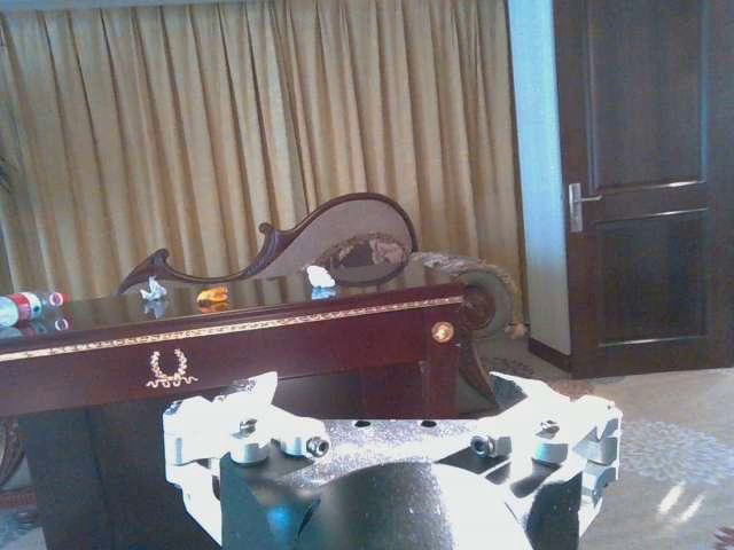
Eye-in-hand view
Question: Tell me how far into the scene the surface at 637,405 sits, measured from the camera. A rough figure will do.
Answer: Roughly 1.95 m.

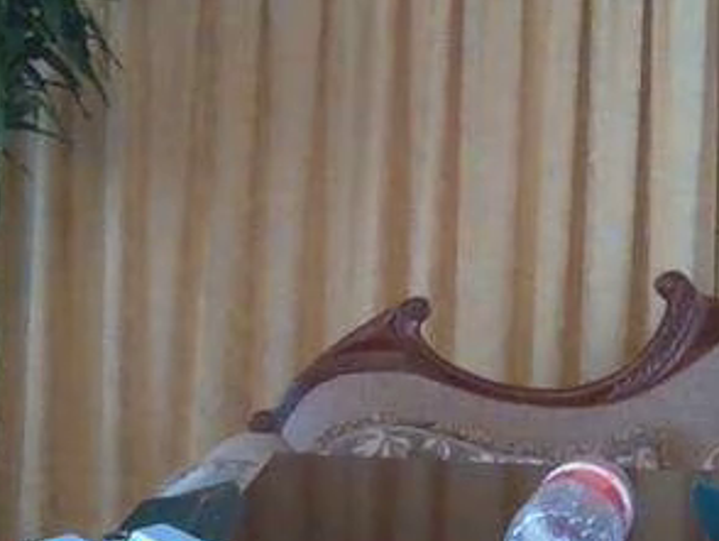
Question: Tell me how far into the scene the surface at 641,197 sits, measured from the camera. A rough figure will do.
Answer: Roughly 2.53 m.

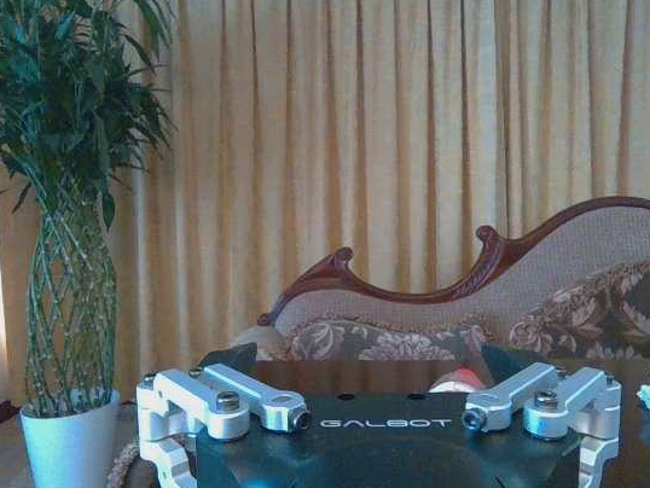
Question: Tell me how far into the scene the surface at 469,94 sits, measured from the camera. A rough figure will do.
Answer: Roughly 2.27 m.

